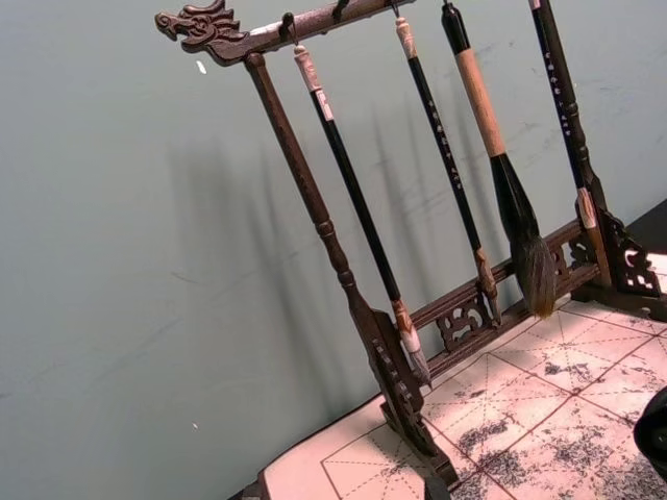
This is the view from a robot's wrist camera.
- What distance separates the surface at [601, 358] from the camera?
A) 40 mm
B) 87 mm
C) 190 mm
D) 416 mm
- D)
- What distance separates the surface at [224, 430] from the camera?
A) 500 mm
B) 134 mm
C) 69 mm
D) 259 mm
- A)
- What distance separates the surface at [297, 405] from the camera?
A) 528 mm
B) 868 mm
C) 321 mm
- A)
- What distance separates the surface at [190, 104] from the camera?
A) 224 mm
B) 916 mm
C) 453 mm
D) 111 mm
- C)
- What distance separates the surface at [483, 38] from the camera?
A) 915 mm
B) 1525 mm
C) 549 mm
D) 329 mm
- C)
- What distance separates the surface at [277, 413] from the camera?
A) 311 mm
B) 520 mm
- B)
